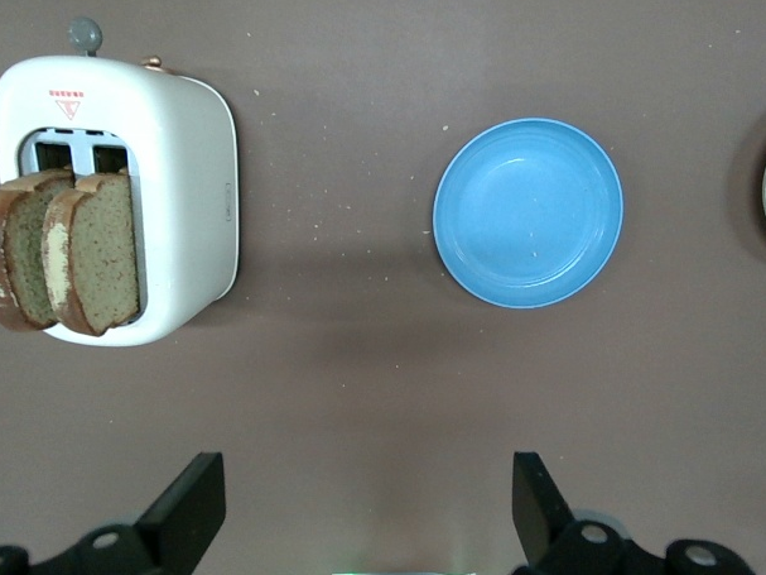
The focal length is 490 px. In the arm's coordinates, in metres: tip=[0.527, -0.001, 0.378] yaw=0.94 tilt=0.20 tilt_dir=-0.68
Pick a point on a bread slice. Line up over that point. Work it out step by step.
Bread slice: at (23, 308)
Going straight down, the gripper lands at: (394, 234)
Error right in the picture: about -0.238 m
Error up in the picture: about 0.002 m
Picture right, in the arm's axes = (cos(yaw), sin(yaw)) = (cos(0.94), sin(0.94)) = (0.590, 0.808)
Picture up, in the arm's axes = (-sin(yaw), cos(yaw)) = (-0.808, 0.590)
Move = error right * picture right + error up * picture up = -0.238 * (0.590, 0.808) + 0.002 * (-0.808, 0.590) = (-0.142, -0.191) m
Target = tip + move = (0.527, -0.001) + (-0.142, -0.191) = (0.385, -0.192) m
Length of the move = sqrt((-0.142)^2 + (-0.191)^2) = 0.238 m
Lined up already (within 0.02 m)? 0.238 >= 0.02, so no
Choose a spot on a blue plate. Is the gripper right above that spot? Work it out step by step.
Blue plate: at (528, 205)
Going straight down, the gripper lands at: (394, 234)
Error right in the picture: about 0.143 m
Error up in the picture: about 0.029 m
Picture right, in the arm's axes = (cos(yaw), sin(yaw)) = (cos(0.94), sin(0.94)) = (0.590, 0.808)
Picture up, in the arm's axes = (-sin(yaw), cos(yaw)) = (-0.808, 0.590)
Move = error right * picture right + error up * picture up = 0.143 * (0.590, 0.808) + 0.029 * (-0.808, 0.590) = (0.061, 0.133) m
Target = tip + move = (0.527, -0.001) + (0.061, 0.133) = (0.588, 0.132) m
Length of the move = sqrt(0.061^2 + 0.133^2) = 0.146 m
Lined up (within 0.02 m)? 0.146 >= 0.02, so no
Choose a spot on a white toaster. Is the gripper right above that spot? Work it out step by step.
White toaster: at (92, 114)
Going straight down, the gripper lands at: (394, 234)
Error right in the picture: about -0.208 m
Error up in the picture: about 0.124 m
Picture right, in the arm's axes = (cos(yaw), sin(yaw)) = (cos(0.94), sin(0.94)) = (0.590, 0.808)
Picture up, in the arm's axes = (-sin(yaw), cos(yaw)) = (-0.808, 0.590)
Move = error right * picture right + error up * picture up = -0.208 * (0.590, 0.808) + 0.124 * (-0.808, 0.590) = (-0.223, -0.095) m
Target = tip + move = (0.527, -0.001) + (-0.223, -0.095) = (0.304, -0.096) m
Length of the move = sqrt((-0.223)^2 + (-0.095)^2) = 0.242 m
Lined up (within 0.02 m)? 0.242 >= 0.02, so no
